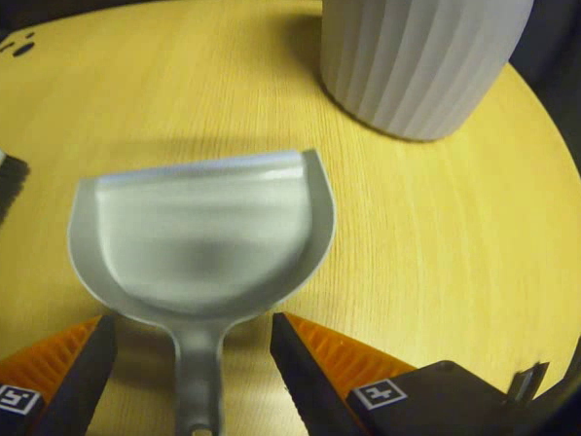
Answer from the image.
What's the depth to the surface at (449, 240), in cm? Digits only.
26.1
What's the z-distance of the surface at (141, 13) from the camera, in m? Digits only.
0.413
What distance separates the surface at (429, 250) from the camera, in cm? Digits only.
25.3
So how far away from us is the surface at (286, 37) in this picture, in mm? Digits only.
387
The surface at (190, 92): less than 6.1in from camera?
No.
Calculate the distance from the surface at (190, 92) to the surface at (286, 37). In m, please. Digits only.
0.195
